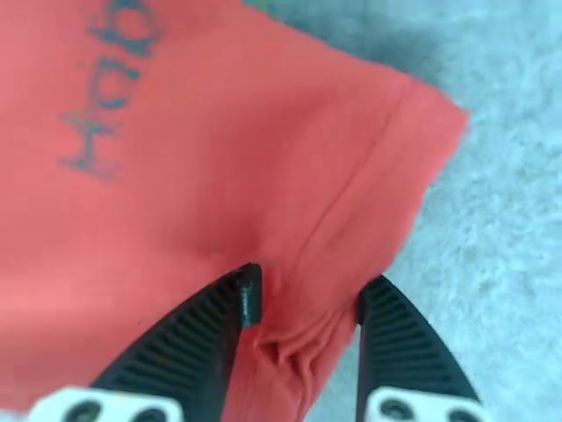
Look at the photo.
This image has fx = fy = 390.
Q1. How far away from the viewer does the red shirt located at column 220, row 149 sit (cm)?
A1. 12

Q2. How far away from the viewer does the spot at column 75, row 159 sit (cm)?
A2. 13

Q3. How far away from the viewer does the spot at column 494, row 109 sit (cm)?
A3. 12

